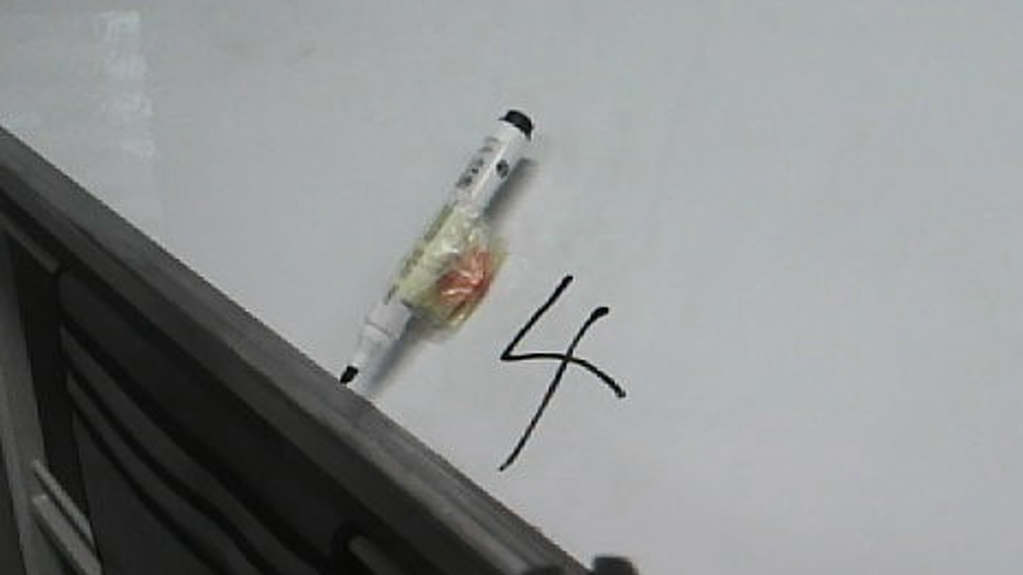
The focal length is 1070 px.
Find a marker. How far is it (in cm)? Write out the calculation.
Position in the image: (488, 167)
Opposite edges: (352, 378), (523, 117)
Span in pixels = sqrt((523 - 352)^2 + (378 - 117)^2) = 312 px
Actual span ≈ 12.9 cm
Depth = focal length * actual span / span in pixels = 1070 * 12.9 / 312 = 44.2 cm
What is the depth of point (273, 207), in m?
0.530
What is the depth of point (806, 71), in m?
0.409
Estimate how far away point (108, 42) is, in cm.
69.0
